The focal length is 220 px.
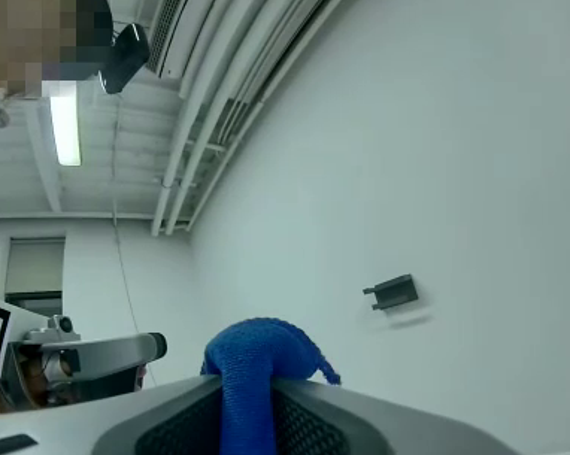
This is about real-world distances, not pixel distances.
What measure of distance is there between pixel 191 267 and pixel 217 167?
1.318 m

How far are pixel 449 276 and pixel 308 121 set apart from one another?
1.053m

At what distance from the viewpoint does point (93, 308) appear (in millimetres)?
1718

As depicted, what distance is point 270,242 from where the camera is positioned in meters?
1.481

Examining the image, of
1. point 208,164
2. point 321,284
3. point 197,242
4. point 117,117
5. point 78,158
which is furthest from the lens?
point 197,242

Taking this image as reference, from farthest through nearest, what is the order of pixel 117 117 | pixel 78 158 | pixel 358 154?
pixel 117 117 → pixel 78 158 → pixel 358 154

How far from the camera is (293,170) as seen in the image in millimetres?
1364

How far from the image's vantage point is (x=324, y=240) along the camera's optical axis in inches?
44.95

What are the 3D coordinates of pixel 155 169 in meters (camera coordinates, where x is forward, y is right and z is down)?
(2.167, -1.339, -0.659)

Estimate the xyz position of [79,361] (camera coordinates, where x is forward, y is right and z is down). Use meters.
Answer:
(0.104, -0.147, 0.093)

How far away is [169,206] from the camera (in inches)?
98.90

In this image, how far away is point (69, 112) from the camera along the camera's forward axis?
104.7cm

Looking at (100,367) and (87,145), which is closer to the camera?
(100,367)

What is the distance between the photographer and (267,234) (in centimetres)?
152.0

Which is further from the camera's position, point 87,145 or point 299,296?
point 87,145

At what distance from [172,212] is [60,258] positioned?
1452 mm

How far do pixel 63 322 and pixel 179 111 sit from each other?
81.43 inches

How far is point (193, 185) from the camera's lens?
7.638 ft

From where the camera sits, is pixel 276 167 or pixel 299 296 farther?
pixel 276 167

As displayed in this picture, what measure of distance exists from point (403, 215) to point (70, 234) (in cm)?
305.4

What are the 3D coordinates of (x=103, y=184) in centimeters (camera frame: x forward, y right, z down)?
(199.7, -191.7, -54.2)

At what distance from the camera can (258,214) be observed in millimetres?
1616

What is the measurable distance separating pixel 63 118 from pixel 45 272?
1785mm
